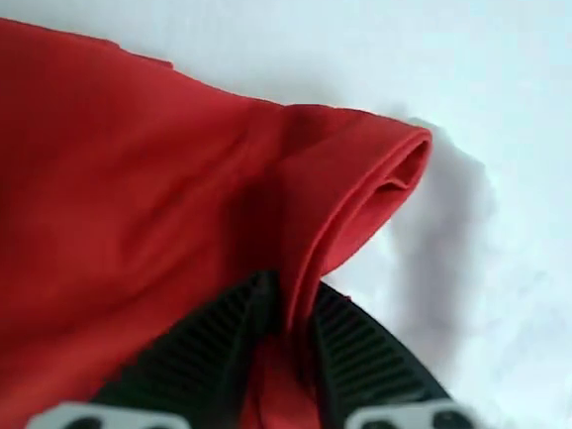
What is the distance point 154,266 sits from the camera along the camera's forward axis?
148 millimetres

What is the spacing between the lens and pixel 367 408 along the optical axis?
0.079 metres

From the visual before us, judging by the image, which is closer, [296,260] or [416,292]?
[296,260]

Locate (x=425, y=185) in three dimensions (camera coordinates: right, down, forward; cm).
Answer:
(5.6, -1.1, 17.7)

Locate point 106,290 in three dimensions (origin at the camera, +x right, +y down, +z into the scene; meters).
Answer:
(-0.056, 0.024, 0.143)

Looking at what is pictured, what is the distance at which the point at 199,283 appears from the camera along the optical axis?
15.0 cm

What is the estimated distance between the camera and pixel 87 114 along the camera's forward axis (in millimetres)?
146

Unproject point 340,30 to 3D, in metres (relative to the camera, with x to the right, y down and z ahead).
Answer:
(0.022, -0.074, 0.180)

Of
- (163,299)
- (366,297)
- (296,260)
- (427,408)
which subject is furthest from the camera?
(366,297)

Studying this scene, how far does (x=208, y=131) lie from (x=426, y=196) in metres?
0.088

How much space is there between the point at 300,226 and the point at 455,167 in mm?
81

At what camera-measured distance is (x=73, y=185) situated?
14.3 cm

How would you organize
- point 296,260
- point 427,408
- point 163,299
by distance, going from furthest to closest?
point 163,299 > point 296,260 > point 427,408

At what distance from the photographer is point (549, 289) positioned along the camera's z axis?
0.202 meters

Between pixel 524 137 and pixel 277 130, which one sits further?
pixel 524 137

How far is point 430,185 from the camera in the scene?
6.91 inches

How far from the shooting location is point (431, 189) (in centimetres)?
17.5

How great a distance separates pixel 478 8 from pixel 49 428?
0.206 metres

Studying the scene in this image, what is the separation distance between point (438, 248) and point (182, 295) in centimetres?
10.1

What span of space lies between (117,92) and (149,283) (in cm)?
6.3

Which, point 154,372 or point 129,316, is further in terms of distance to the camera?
point 129,316

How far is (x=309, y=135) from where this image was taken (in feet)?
0.506

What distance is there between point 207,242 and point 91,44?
0.075 m
